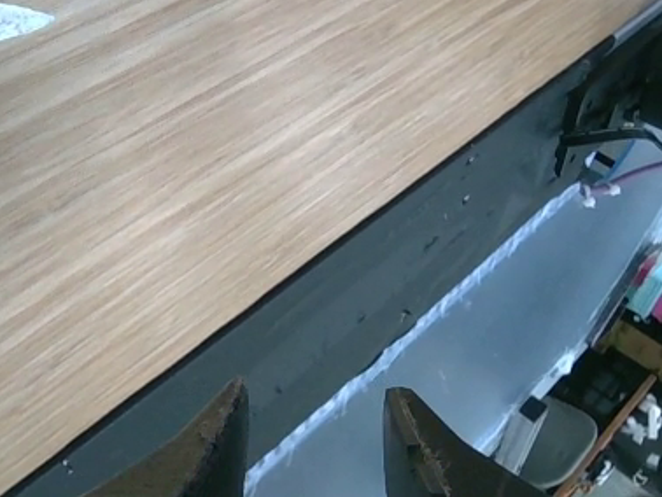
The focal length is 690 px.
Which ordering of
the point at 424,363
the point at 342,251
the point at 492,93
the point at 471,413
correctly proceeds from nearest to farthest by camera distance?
the point at 342,251, the point at 492,93, the point at 424,363, the point at 471,413

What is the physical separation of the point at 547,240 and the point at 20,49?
426 mm

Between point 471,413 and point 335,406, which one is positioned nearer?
point 335,406

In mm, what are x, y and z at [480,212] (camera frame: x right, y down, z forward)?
(84, -20, 387)

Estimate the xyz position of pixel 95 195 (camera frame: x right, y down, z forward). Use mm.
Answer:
(-63, -14, 187)

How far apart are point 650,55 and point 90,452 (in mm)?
397

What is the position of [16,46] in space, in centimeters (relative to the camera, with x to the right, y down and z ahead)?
(-6.8, -4.3, 15.1)

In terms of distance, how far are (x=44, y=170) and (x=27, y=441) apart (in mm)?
96

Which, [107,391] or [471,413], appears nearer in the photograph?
[107,391]

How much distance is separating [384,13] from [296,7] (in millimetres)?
43

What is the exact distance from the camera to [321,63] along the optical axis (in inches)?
8.98

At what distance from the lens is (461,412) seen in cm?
59.9

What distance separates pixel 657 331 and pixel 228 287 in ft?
14.170

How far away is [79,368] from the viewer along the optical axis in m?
0.217

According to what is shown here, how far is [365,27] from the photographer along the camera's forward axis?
0.236 metres

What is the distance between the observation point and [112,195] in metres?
0.191

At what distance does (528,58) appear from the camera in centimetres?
34.0

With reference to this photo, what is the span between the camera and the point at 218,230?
233 mm

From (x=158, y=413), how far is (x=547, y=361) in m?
0.593

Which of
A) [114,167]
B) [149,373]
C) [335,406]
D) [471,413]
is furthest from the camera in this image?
[471,413]

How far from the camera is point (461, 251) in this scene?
396 millimetres

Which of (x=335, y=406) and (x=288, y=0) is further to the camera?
(x=335, y=406)

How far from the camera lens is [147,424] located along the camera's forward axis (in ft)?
0.842
